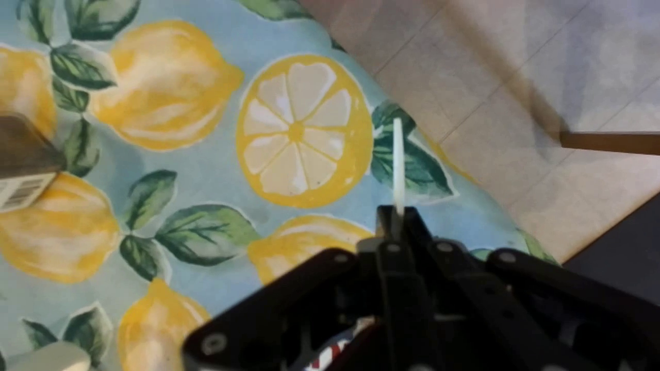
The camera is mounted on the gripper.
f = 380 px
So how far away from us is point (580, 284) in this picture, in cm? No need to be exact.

About 11 cm

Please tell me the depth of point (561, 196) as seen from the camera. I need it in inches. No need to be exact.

About 36 in

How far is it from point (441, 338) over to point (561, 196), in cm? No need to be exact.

About 98 cm

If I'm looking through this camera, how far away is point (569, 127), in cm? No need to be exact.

About 88 cm

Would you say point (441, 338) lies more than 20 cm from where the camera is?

No

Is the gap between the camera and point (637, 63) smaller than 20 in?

No

